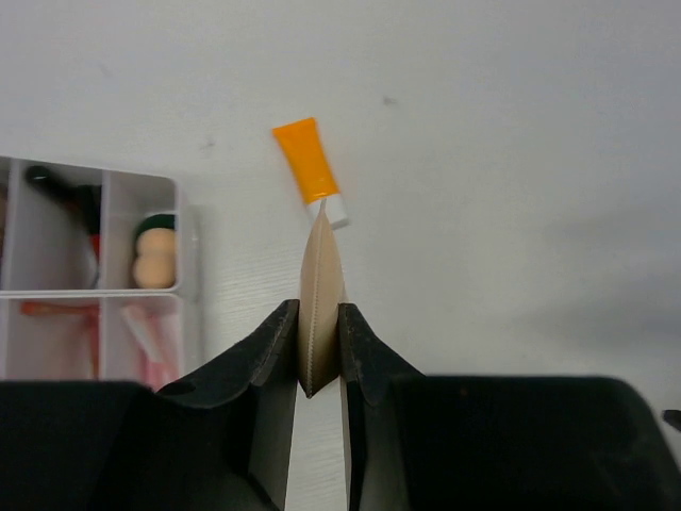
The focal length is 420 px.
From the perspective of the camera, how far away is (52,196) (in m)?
0.301

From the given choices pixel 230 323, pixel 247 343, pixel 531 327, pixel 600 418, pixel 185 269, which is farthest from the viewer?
pixel 531 327

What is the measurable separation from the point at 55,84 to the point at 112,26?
3.37 inches

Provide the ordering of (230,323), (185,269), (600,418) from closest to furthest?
(600,418) → (185,269) → (230,323)

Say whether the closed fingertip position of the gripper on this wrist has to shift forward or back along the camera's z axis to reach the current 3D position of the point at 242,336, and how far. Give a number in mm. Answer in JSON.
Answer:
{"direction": "forward", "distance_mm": 231}

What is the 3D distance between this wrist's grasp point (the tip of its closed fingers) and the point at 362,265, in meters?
0.257

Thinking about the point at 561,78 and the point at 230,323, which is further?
the point at 561,78

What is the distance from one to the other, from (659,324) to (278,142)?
0.430 m

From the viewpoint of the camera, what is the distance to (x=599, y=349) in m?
0.408

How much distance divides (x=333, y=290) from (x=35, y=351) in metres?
0.250

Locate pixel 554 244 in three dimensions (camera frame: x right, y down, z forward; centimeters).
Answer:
(22.6, -1.8, 42.7)

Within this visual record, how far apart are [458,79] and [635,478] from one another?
0.492 metres

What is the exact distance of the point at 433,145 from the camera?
17.21 inches

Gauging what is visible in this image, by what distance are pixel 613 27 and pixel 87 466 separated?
2.126ft

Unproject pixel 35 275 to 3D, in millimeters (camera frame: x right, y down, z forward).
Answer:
(-202, 9, 276)

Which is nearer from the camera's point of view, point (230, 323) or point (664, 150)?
point (230, 323)

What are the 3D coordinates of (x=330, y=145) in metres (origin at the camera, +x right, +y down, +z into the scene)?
(-0.006, -0.119, 0.426)

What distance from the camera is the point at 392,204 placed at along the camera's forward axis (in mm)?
419

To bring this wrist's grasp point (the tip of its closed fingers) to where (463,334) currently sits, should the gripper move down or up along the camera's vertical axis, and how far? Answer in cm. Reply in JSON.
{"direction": "down", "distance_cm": 5.3}

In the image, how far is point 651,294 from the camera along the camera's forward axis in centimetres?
42.6

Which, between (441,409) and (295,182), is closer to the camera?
(441,409)

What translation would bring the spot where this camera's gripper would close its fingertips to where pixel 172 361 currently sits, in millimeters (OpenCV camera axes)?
(-128, 64, 189)

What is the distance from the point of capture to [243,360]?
0.090m

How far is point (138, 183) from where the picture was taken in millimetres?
329

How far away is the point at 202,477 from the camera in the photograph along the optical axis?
0.052 metres

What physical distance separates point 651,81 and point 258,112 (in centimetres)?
45.5

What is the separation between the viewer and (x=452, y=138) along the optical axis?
44.0 centimetres
